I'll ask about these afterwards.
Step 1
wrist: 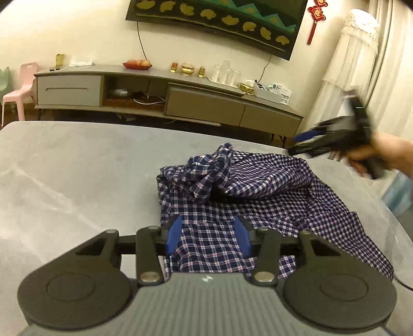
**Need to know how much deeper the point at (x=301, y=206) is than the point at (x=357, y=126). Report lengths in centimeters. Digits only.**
8.4

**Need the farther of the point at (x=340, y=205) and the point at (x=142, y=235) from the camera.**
point at (x=340, y=205)

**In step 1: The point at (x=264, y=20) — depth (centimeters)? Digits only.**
109.5

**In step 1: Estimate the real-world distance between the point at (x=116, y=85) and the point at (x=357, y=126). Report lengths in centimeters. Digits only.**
147.8

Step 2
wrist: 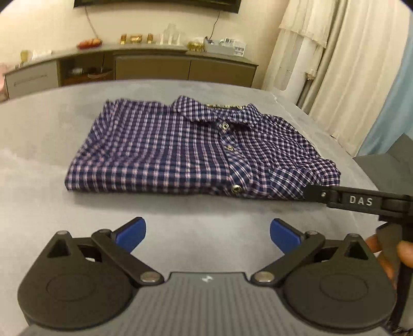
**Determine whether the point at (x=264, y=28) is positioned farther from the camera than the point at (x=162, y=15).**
yes

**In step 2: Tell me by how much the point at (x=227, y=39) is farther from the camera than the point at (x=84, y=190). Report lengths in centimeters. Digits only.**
117.5

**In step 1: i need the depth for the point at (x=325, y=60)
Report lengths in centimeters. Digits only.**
139.8

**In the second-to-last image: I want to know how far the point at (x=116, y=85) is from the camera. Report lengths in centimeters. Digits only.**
122.0

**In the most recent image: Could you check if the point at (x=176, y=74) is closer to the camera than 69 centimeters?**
no

